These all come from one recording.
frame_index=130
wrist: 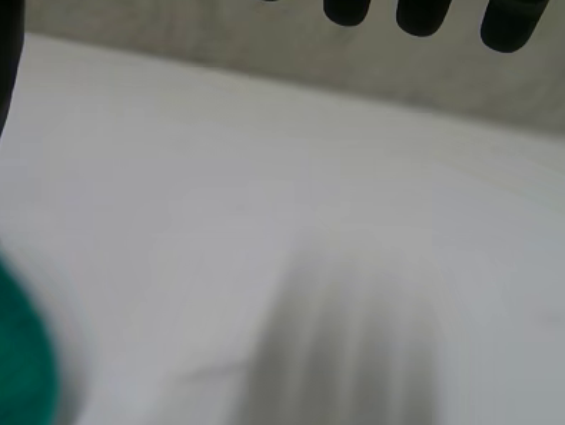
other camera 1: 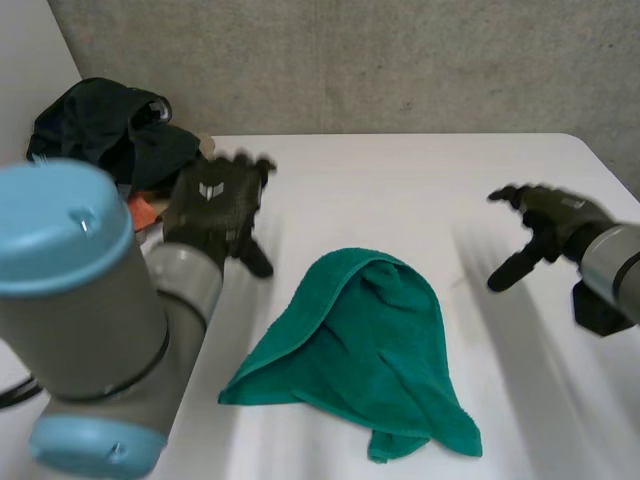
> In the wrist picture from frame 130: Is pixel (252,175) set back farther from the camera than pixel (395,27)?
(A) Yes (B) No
B
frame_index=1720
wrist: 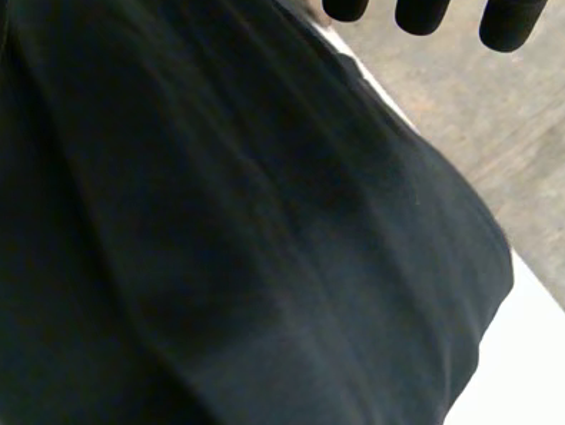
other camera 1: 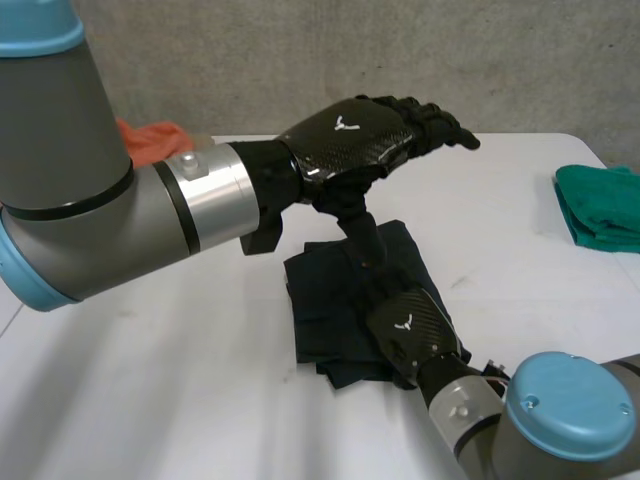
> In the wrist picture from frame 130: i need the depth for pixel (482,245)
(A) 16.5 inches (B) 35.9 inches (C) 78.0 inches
A
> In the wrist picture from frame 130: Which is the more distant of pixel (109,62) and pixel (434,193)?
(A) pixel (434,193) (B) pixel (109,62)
B
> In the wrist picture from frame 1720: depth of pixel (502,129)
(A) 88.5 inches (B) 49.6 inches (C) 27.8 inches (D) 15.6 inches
C
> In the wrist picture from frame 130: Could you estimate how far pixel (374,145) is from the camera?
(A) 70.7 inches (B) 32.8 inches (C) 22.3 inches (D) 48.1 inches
C
